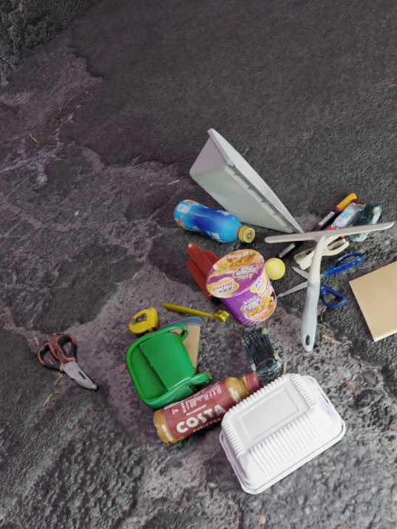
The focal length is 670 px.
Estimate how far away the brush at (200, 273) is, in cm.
129.6
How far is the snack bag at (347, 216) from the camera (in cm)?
127.7
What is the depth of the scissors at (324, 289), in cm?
119.0
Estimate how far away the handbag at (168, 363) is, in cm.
112.0
